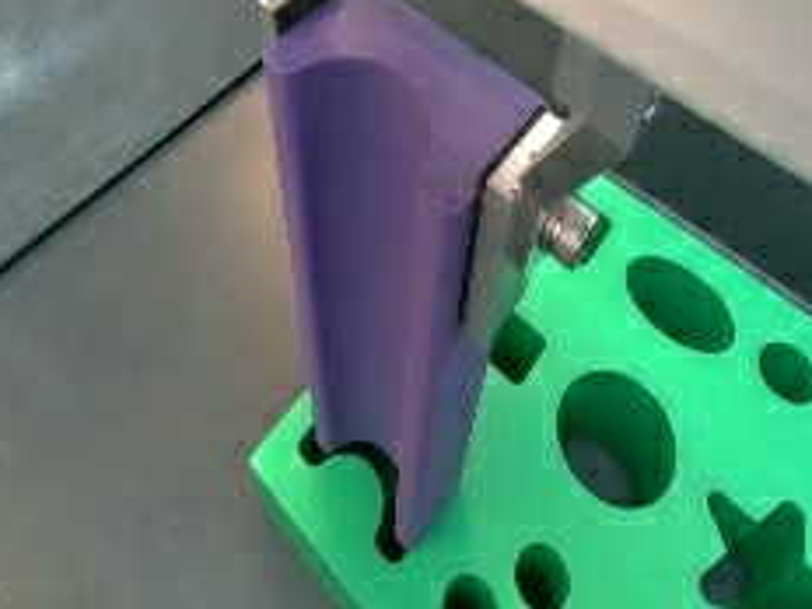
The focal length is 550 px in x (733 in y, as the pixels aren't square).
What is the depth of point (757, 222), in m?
0.335
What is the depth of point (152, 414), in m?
0.314
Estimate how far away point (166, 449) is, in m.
0.304
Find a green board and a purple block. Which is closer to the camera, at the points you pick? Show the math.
Green board: at (624, 561), depth: about 22.0 cm
Purple block: at (390, 127), depth: about 13.0 cm
Comparison: 13.0 < 22.0
Closer to the camera: purple block
